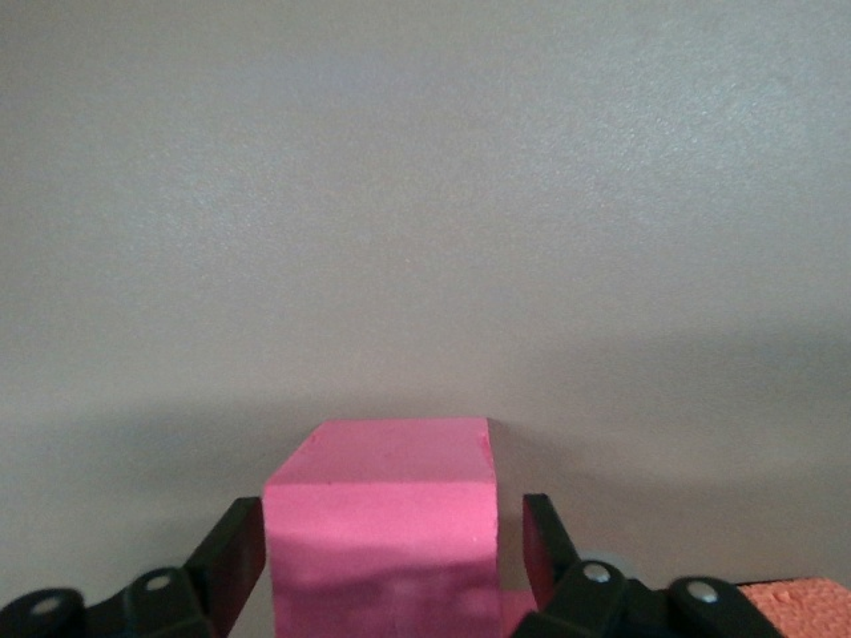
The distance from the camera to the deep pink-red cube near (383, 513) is 13cm.
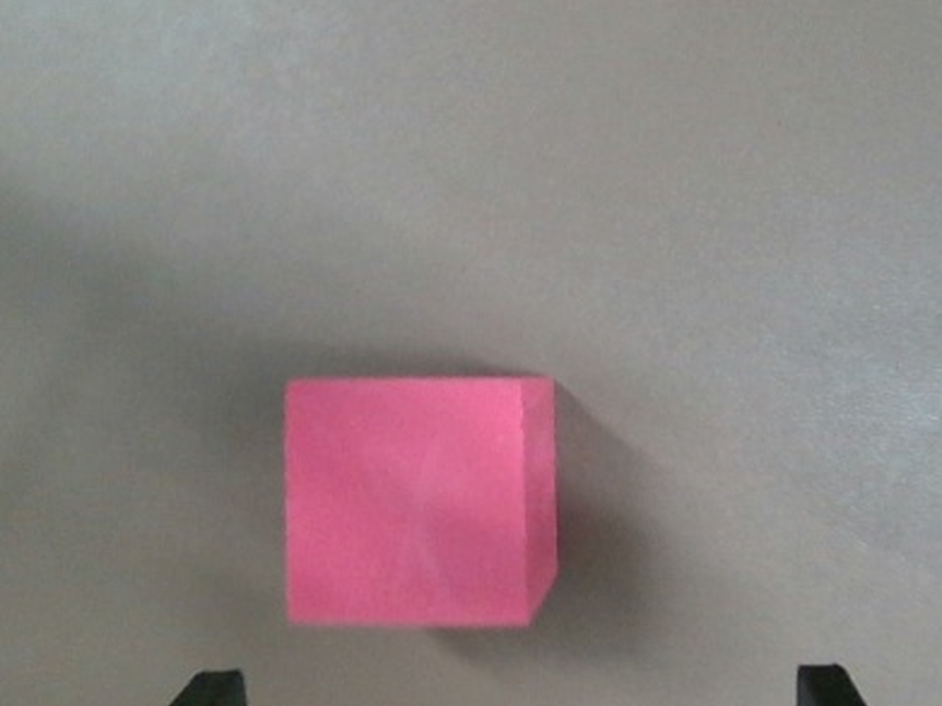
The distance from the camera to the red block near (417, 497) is 22cm.
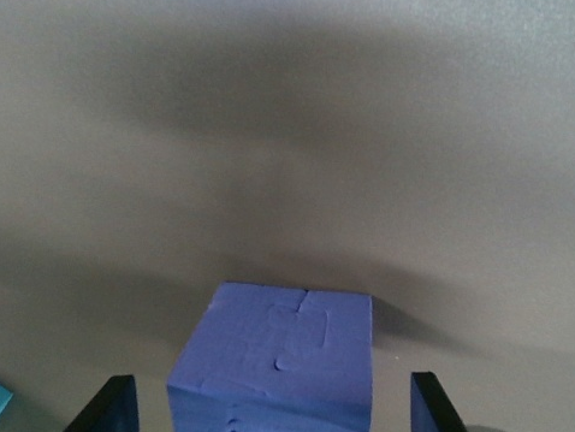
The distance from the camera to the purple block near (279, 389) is 14cm.
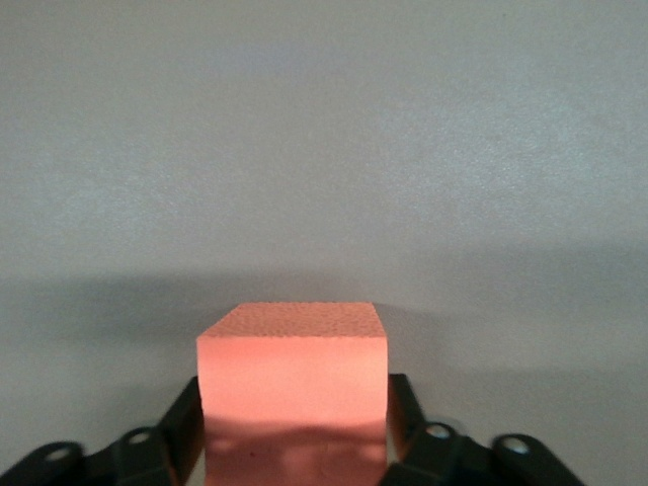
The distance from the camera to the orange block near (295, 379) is 12cm.
